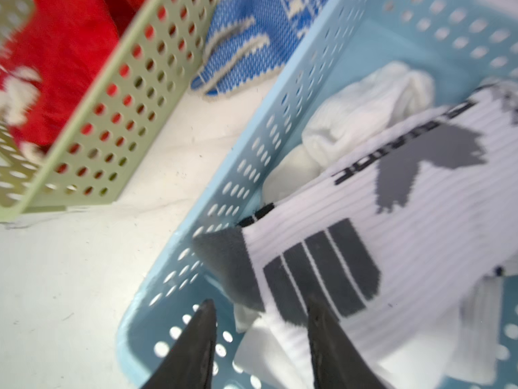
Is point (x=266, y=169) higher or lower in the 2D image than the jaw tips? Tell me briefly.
Point (x=266, y=169) is higher in the 2D image.

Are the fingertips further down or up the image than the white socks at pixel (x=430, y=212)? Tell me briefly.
The fingertips are further down in the image.

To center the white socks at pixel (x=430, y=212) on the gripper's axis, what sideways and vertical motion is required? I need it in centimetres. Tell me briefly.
The gripper should go 8.6 centimetres right and 2.3 centimetres up.

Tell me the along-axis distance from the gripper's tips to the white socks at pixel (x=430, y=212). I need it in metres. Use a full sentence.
Ignoring sideways offset, the white socks at pixel (x=430, y=212) is ahead of the fingertips along the gripper's axis by 0.035 metres.

